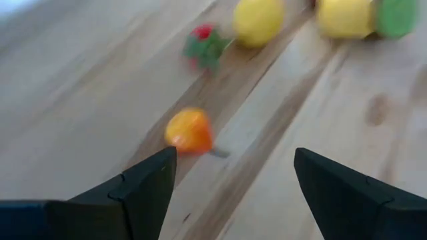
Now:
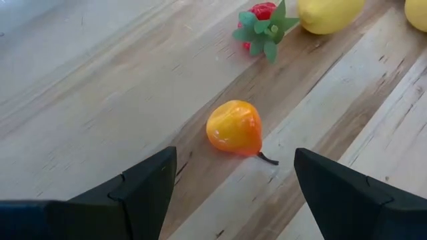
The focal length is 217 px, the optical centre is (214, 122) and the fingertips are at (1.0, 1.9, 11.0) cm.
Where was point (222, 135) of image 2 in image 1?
[179, 139]
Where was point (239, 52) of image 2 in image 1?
[188, 66]
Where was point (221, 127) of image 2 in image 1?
[177, 132]
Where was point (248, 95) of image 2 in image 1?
[200, 101]
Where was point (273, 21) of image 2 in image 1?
[211, 42]
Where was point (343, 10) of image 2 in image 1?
[268, 27]
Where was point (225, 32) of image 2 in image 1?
[174, 50]
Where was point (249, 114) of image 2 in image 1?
[199, 120]
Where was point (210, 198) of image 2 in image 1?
[177, 189]
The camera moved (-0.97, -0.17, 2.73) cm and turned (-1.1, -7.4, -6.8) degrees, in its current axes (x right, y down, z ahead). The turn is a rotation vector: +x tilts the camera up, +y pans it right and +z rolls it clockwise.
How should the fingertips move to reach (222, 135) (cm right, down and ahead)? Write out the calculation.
In image 1: (179, 139)
Lens distortion: small
With the camera's turn undone = (179, 139) rotated by (1.1, 7.4, 6.8) degrees = (206, 132)
Parallax in x = 206 - 222 = -16 px
Pixels from centre = 206 - 214 = -8 px
Depth = (focal length · move right - pixels from centre · move ahead) / parallax = (217 · (-0.97) - (-8) · 2.73) / (-16) = (-210.49 - (-21.84)) / (-16) = -188.65 / (-16) = 11.8 cm
Right of the camera = (x - centre x) · depth / focal length = (222 - 214) · 11.8 / 217 = 0.4 cm
Down from the camera = (y - centre y) · depth / focal length = (135 - 122) · 11.8 / 217 = 0.7 cm
From the fingertips = (right, down, depth) - fingertips = (0.4, 0.7, 11.8) - (1.0, 1.9, 11.0) = (-0.6, -1.2, 0.8) cm
Between the fingers? maybe
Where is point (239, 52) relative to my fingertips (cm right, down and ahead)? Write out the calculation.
In image 1: (188, 66)
Lens distortion: small
With the camera's turn undone = (188, 66) rotated by (1.1, 7.4, 6.8) degrees = (223, 61)
Parallax in x = 223 - 239 = -16 px
Pixels from centre = 223 - 214 = 9 px
Depth = (focal length · move right - pixels from centre · move ahead) / parallax = (217 · (-0.97) - 9 · 2.73) / (-16) = (-210.49 - 24.57) / (-16) = -235.06 / (-16) = 14.7 cm
Right of the camera = (x - centre x) · depth / focal length = (239 - 214) · 14.7 / 217 = 1.7 cm
Down from the camera = (y - centre y) · depth / focal length = (52 - 122) · 14.7 / 217 = -4.7 cm
From the fingertips = (right, down, depth) - fingertips = (1.7, -4.7, 14.7) - (1.0, 1.9, 11.0) = (0.7, -6.6, 3.7) cm
Between the fingers? no
